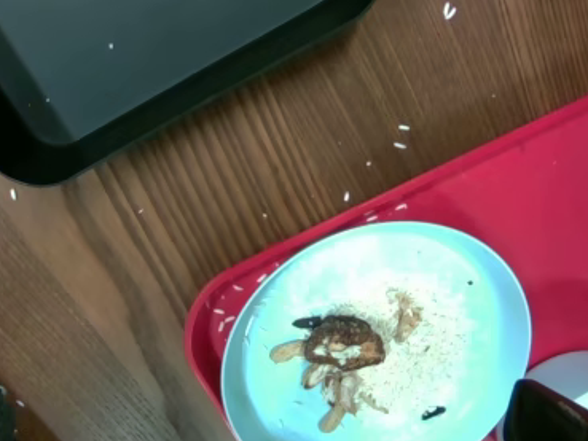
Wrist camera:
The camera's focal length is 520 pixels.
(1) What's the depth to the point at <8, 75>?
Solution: 23.4 cm
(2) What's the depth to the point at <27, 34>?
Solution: 23.1 cm
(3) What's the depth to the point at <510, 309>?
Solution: 31.3 cm
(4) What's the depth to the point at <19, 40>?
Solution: 23.1 cm
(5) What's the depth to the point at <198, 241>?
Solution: 28.1 cm
